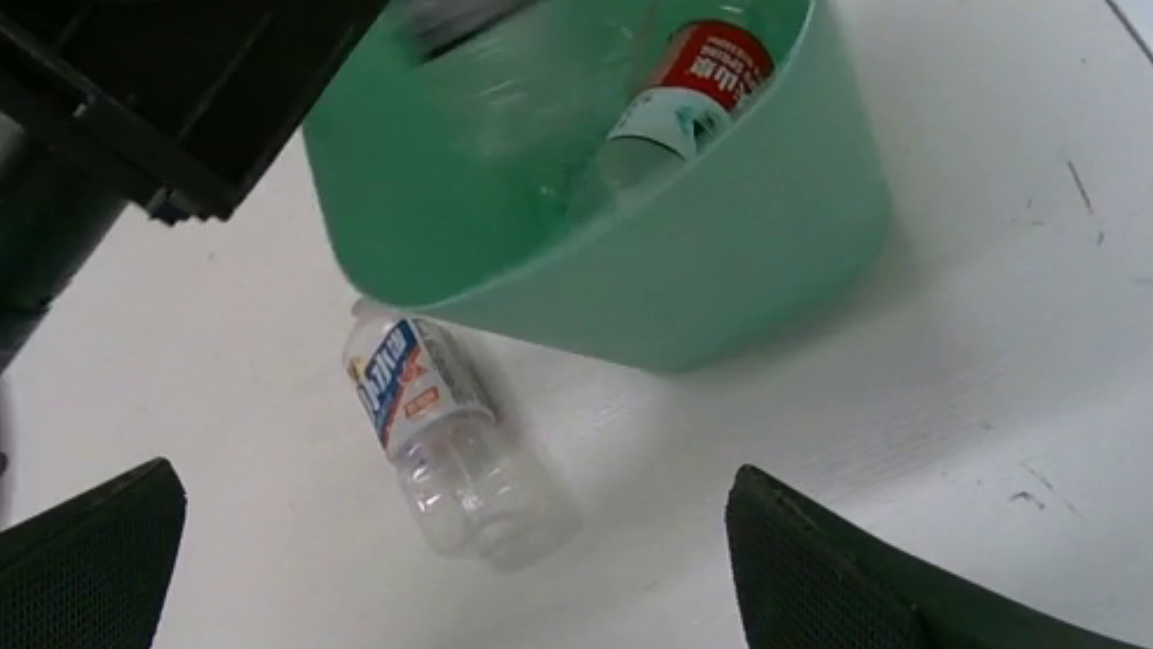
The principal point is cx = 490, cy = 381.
1. Estimate the offset from the camera to the bottle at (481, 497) in centimetres, expressed along x right, y down, z forward.
(-0.5, 6.9, 55.1)
